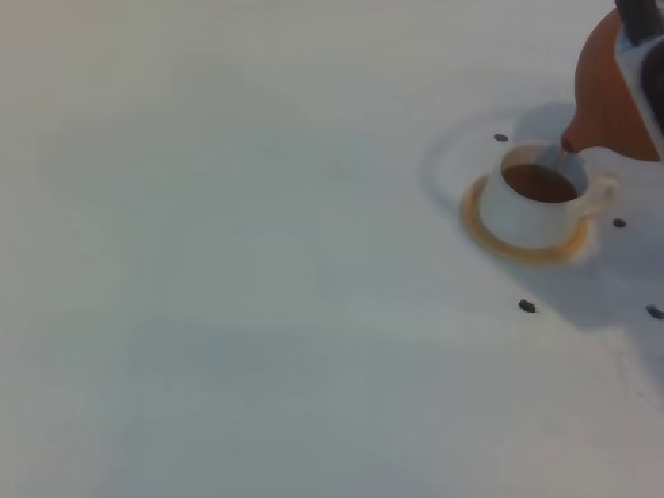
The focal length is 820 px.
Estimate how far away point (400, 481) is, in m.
0.357
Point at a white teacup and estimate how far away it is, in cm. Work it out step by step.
Position in the image: (530, 223)
Edge pixels: (515, 245), (569, 155)
Size in the image = √((569 - 515)² + (245 - 155)²) = 105 px
Actual size ≈ 5.6 cm
Distance from the camera = focal length · actual size / size in the image = 820 · 5.6 / 105 = 43.7 cm
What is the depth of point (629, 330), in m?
0.411
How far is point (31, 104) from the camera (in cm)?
52.2
